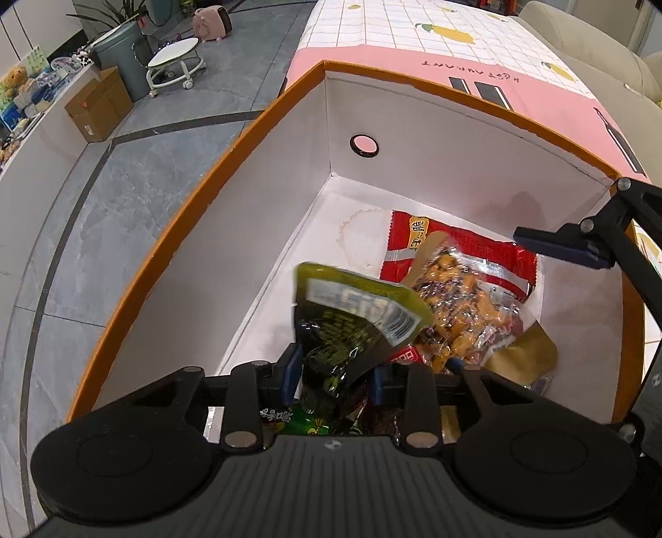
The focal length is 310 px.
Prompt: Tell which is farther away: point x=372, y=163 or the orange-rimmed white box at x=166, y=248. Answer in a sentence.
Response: It's point x=372, y=163.

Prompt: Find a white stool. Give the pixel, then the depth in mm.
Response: x=174, y=62, 931 mm

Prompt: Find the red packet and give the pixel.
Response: x=468, y=248

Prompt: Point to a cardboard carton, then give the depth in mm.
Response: x=99, y=104, 852 mm

